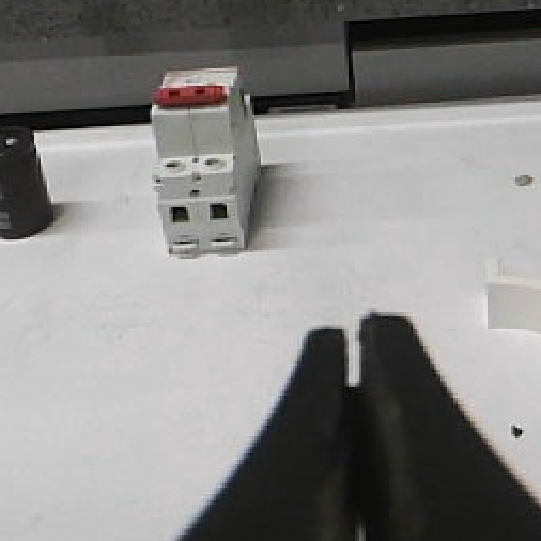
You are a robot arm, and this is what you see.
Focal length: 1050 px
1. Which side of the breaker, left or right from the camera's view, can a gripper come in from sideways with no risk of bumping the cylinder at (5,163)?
right
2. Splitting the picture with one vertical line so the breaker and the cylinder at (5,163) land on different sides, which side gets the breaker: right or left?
right
